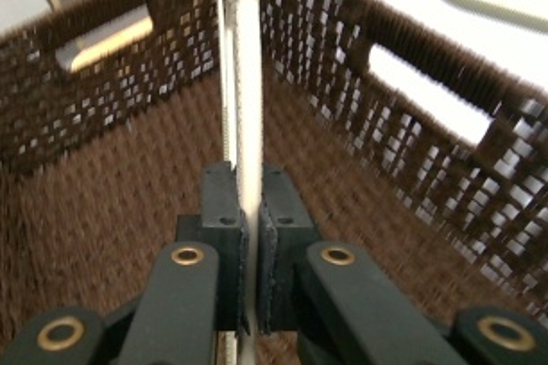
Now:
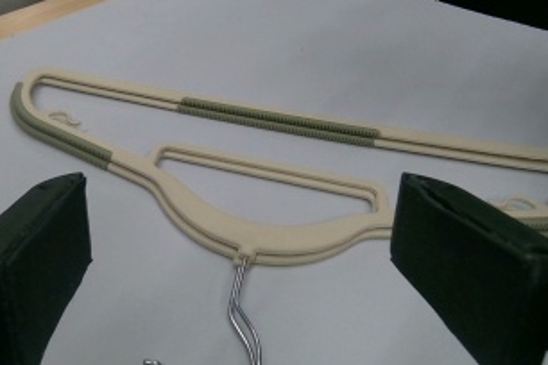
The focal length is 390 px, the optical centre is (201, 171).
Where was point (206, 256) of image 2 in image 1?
out of view
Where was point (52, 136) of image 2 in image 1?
[487, 9]
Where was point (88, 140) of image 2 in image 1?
[526, 11]
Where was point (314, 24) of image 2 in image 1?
out of view
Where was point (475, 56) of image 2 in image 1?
out of view
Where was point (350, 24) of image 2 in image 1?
out of view
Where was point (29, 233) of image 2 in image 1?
on the gripper
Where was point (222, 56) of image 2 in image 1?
out of view
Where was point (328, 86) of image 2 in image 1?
out of view
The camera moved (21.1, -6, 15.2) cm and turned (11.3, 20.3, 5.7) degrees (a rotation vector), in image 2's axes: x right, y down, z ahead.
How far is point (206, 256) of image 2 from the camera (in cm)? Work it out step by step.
Match in image 1: out of view, so can't triangulate
Depth ≈ 21.8 cm
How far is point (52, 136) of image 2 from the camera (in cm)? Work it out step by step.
Match in image 1: (487, 9)
Lens distortion: small
Corrected for the turn = (487, 9) rotated by (-11.3, -20.3, -5.7) degrees = (293, 96)
Shift in x = 293 − 52 = 241 px
Pixels from centre = 293 − 201 = 92 px
Depth = (focal length × move right − pixels from centre × move ahead) ÷ shift = (390 × 21.1 − 92 × 15.2) ÷ 241 = (8229 − 1398.4) ÷ 241 = 6830.6 ÷ 241 = 28.3 cm
